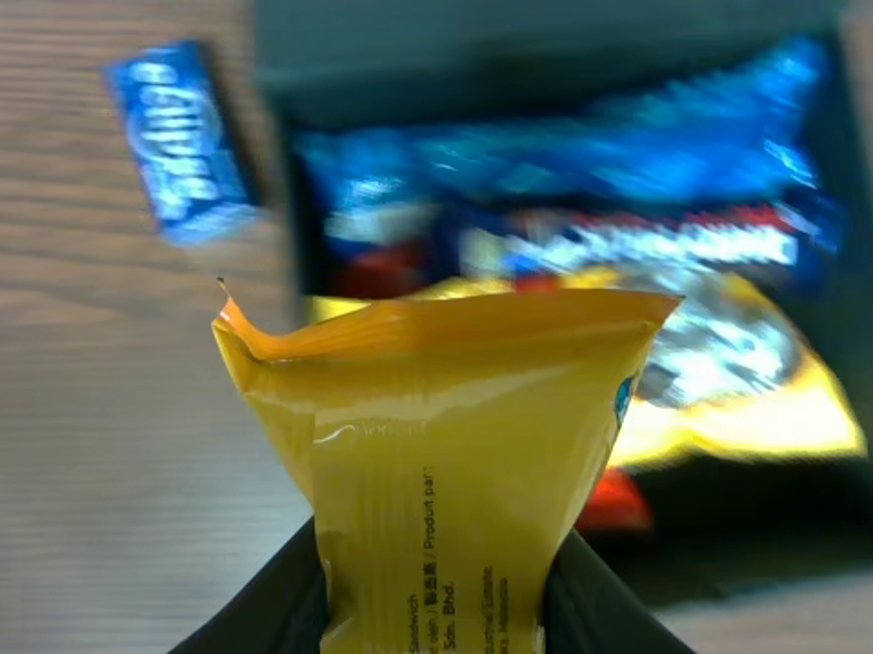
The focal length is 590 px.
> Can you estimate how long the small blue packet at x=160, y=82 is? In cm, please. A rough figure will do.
8 centimetres.
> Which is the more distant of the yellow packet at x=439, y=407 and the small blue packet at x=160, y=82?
The small blue packet.
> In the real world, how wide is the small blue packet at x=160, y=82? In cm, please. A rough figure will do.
4 centimetres.
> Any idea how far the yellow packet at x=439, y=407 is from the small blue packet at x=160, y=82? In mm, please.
226 millimetres.
